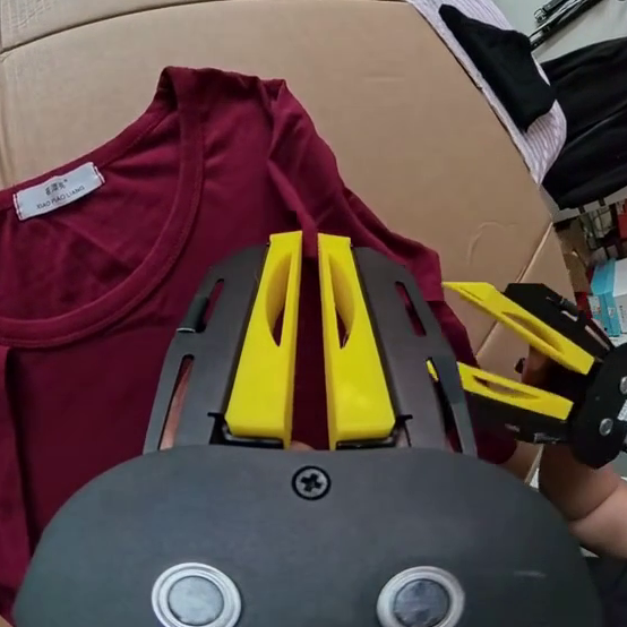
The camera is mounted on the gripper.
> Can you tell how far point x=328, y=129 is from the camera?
30.3 centimetres.
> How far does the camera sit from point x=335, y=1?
33.3 centimetres.
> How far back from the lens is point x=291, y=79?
28.6 centimetres.
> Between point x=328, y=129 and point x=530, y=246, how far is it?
40.9 centimetres.
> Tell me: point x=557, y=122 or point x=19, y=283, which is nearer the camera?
Point x=19, y=283.
